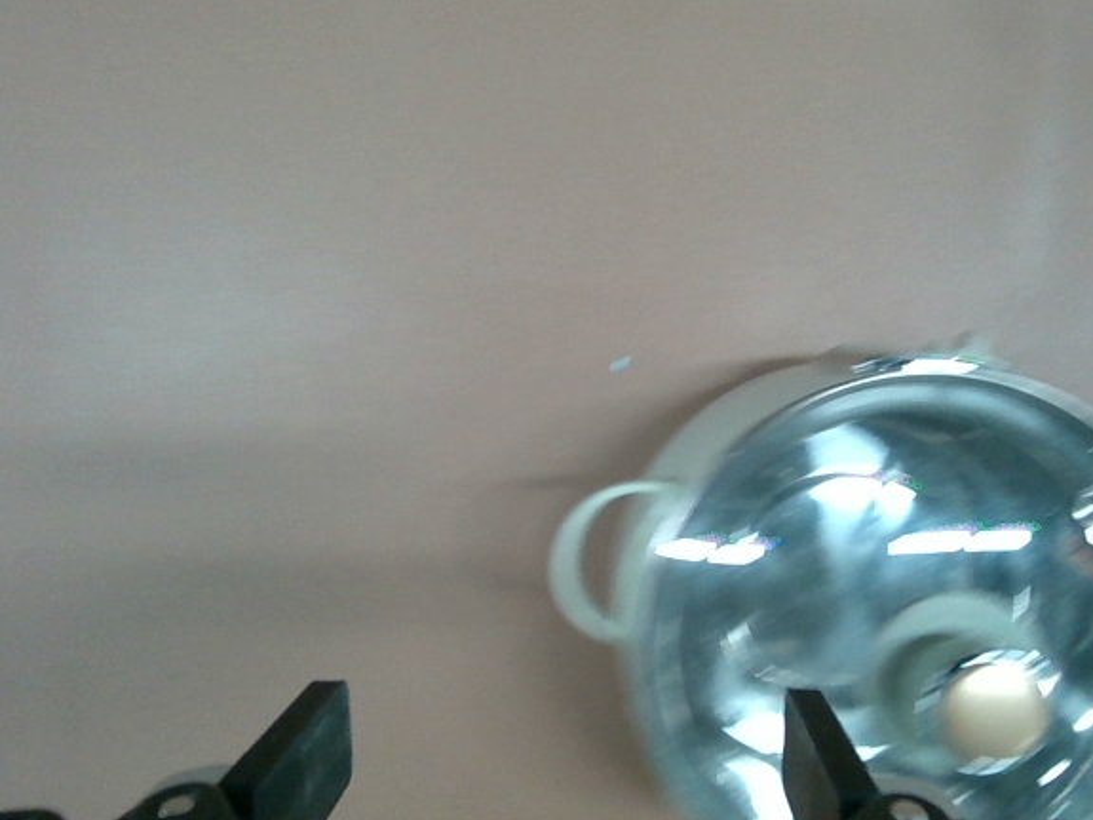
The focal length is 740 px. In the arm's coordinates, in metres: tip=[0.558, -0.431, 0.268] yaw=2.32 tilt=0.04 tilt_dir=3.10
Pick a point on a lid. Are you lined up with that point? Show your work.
Lid: at (943, 552)
Where the gripper would land: (585, 526)
Offset right in the image ≈ 0.156 m
Offset up in the image ≈ 0.004 m
Image right, in the arm's axes = (cos(yaw), sin(yaw)) = (cos(2.32), sin(2.32)) = (-0.681, 0.732)
Image up, in the arm's axes = (-sin(yaw), cos(yaw)) = (-0.732, -0.681)
Move = offset right × image right + offset up × image up = 0.156 × (-0.681, 0.732) + 0.004 × (-0.732, -0.681) = (-0.109, 0.111) m
Goal = tip + move = (0.558, -0.431) + (-0.109, 0.111) = (0.449, -0.320) m
Length of the move = √((-0.109)² + 0.111²) = 0.156 m
Lined up (within 0.02 m)? 0.156 ≥ 0.02, so no
